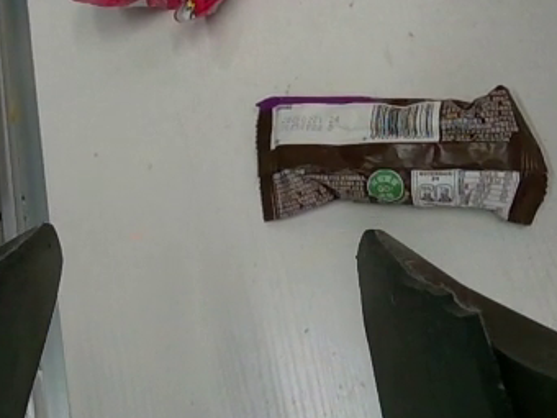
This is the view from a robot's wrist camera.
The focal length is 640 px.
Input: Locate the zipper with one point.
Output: Not in frame
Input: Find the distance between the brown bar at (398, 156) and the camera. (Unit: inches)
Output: 11.3
